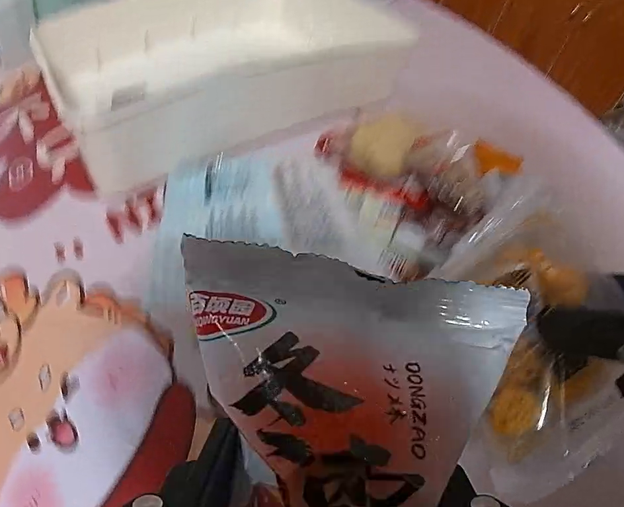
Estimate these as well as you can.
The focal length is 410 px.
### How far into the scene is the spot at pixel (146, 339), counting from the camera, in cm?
22.2 cm or so.

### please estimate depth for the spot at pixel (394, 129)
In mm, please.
It's roughly 333 mm from the lens.

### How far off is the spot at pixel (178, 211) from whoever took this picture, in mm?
Approximately 239 mm.

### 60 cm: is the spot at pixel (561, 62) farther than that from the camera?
yes

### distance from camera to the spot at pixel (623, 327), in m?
Roughly 0.104 m.

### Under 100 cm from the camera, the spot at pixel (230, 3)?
yes

